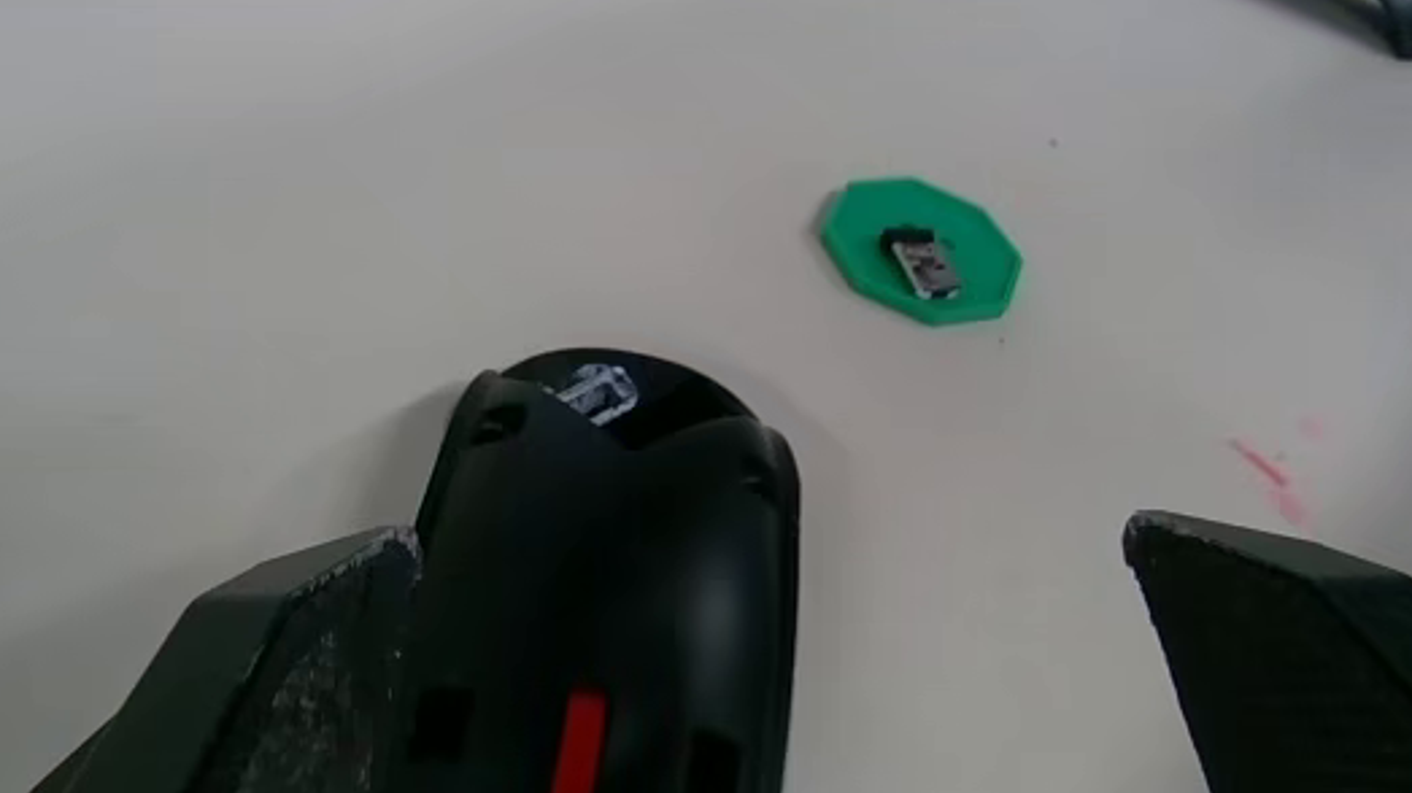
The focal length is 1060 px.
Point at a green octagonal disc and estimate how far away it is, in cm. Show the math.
Position in the image: (865, 209)
Edges: (829, 208), (1012, 293)
Size in the image = √((1012 - 829)² + (293 - 208)²) = 202 px
Real size ≈ 4.6 cm
Depth = focal length · real size / size in the image = 1060 · 4.6 / 202 = 24.1 cm
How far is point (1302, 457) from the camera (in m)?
0.230
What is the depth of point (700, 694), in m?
0.142
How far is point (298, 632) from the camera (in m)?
0.074
